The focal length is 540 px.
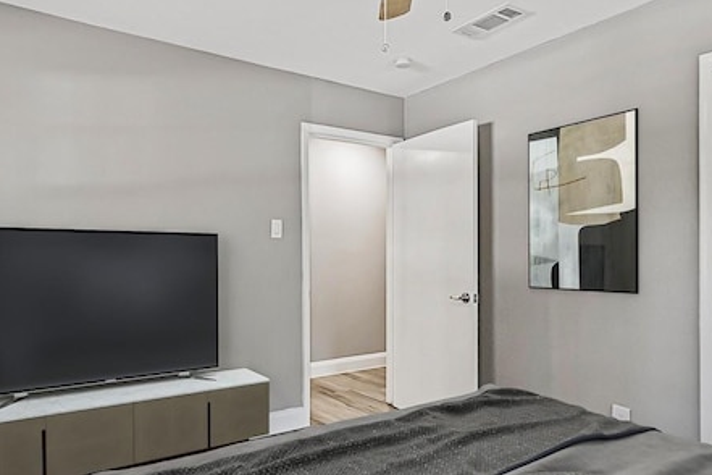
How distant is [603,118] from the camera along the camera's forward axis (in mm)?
3304

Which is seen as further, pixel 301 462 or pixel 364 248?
pixel 364 248

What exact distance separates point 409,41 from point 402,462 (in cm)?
275

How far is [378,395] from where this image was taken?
15.9 ft

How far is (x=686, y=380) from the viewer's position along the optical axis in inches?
115

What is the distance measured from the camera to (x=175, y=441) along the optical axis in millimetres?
2778

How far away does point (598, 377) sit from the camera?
10.7 ft

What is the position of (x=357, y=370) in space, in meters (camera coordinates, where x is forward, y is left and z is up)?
(5.86, -0.01, -1.46)

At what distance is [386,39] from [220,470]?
9.32 feet

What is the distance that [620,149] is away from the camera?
3217 millimetres

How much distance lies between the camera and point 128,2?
112 inches

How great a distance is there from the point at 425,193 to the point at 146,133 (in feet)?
6.68

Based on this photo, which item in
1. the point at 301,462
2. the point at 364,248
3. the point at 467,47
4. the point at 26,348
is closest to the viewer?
the point at 301,462

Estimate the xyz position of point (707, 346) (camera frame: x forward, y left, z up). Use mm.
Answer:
(2825, -1694, -541)

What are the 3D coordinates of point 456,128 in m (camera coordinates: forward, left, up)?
(3.87, -0.66, 0.73)

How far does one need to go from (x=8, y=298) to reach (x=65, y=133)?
0.97 m

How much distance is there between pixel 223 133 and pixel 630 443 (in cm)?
284

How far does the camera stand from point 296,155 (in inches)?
154

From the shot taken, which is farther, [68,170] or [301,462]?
[68,170]

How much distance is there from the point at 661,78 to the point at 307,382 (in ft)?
9.18

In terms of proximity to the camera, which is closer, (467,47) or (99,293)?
(99,293)

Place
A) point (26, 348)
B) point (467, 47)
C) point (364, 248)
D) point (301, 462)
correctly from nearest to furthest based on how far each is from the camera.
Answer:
point (301, 462) → point (26, 348) → point (467, 47) → point (364, 248)

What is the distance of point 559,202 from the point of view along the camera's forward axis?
347 centimetres
